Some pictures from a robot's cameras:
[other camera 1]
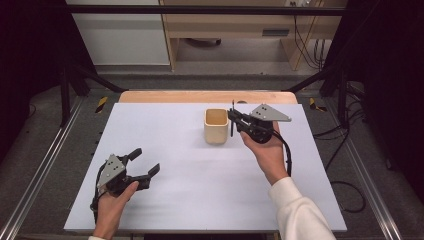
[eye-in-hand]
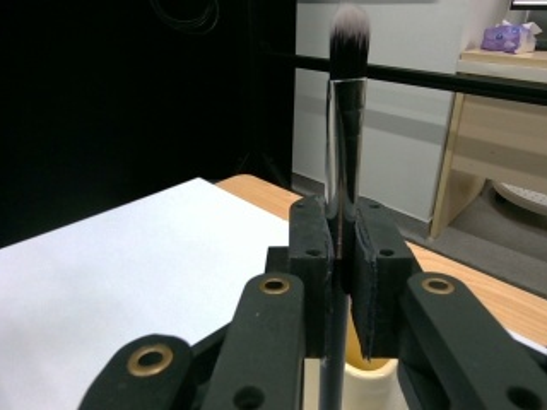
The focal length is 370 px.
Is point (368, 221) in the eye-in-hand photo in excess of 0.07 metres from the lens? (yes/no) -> Yes
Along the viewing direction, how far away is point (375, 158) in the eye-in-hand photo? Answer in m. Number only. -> 1.58
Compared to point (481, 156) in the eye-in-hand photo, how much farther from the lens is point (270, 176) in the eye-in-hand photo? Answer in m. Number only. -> 0.45
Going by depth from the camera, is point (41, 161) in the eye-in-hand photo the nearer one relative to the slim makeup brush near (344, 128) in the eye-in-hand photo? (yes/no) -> No
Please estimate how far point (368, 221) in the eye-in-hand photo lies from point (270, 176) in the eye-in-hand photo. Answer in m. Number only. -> 1.65
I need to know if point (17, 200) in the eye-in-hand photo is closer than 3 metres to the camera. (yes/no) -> Yes
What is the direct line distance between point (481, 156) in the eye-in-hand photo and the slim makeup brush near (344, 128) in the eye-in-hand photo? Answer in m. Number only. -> 1.42
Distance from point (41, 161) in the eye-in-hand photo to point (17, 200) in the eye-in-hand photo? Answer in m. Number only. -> 0.14
